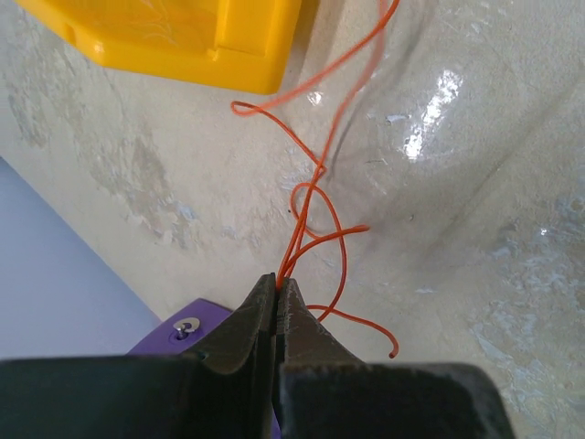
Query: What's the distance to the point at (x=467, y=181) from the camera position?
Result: approximately 142 millimeters
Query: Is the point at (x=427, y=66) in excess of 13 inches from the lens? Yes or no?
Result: no
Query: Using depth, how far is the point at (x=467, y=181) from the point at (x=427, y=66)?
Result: approximately 47 millimeters
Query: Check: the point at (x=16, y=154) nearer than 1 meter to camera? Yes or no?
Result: yes
